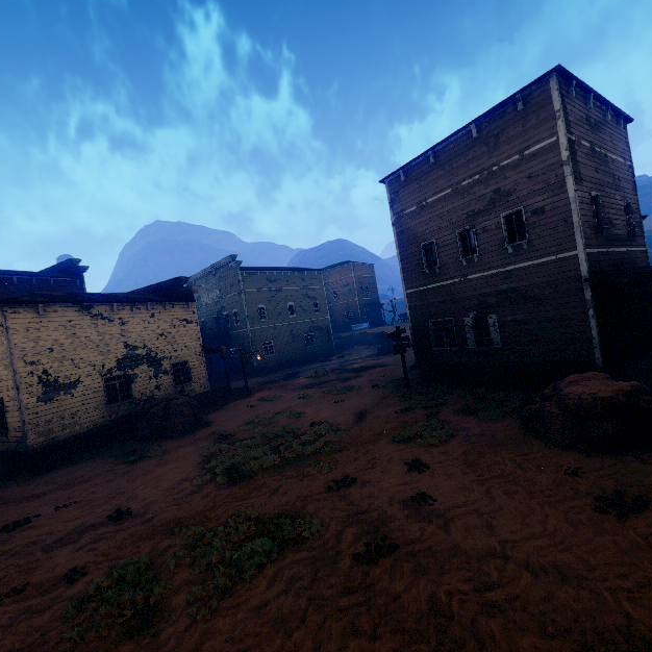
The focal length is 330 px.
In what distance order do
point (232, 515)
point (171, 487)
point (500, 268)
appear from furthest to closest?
point (500, 268), point (171, 487), point (232, 515)

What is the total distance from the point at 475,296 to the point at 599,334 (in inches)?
181

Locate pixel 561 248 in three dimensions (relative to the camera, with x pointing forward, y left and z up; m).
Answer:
(11.84, -8.35, 2.74)

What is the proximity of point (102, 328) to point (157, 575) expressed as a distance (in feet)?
46.8

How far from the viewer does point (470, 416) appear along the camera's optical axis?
11506 millimetres

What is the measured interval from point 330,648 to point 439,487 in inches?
158

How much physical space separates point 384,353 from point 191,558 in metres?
30.0

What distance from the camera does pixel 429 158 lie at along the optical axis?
15.6m

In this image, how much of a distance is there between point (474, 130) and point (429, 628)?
15837mm

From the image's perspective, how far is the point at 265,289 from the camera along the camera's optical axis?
36399 millimetres

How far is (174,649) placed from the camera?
4500 millimetres

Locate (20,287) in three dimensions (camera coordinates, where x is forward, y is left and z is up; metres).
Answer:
(23.40, 21.53, 2.66)

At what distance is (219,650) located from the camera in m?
4.36

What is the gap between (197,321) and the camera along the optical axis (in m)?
22.4

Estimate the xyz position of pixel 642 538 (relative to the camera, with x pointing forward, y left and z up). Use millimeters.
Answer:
(4961, -4700, -3171)

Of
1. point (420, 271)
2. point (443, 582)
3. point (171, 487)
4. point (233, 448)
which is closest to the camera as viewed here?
point (443, 582)

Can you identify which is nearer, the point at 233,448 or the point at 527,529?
the point at 527,529

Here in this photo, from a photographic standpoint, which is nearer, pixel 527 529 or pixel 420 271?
pixel 527 529

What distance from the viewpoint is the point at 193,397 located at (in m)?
21.1

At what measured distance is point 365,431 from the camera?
38.9 ft

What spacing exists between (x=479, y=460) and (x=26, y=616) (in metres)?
9.30

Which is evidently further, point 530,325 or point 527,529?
point 530,325

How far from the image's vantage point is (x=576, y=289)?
1165cm
